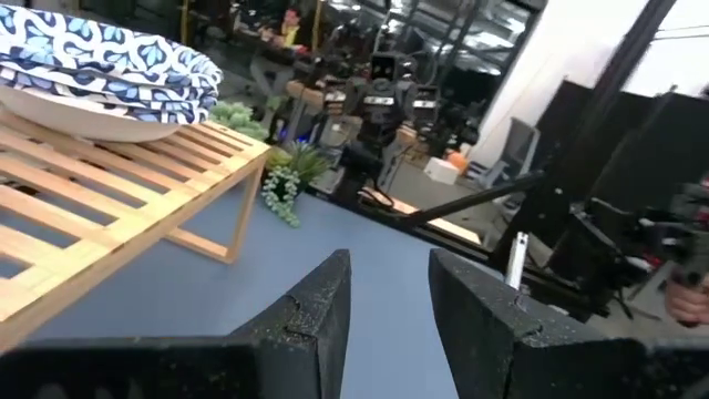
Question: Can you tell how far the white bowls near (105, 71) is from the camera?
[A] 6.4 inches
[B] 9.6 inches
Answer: [B] 9.6 inches

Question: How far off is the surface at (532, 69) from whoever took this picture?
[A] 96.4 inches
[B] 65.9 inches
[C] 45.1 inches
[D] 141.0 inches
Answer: [D] 141.0 inches

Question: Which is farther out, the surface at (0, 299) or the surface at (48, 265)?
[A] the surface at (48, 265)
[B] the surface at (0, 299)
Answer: [A] the surface at (48, 265)

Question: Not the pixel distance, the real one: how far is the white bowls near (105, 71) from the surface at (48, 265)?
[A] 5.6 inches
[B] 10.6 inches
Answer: [A] 5.6 inches

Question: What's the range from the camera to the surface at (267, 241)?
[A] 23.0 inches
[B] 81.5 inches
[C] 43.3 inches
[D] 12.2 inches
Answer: [A] 23.0 inches

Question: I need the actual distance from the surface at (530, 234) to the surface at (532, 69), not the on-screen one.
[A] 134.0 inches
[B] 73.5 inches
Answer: [A] 134.0 inches

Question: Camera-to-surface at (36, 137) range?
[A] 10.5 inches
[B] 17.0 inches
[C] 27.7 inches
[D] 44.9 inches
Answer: [A] 10.5 inches

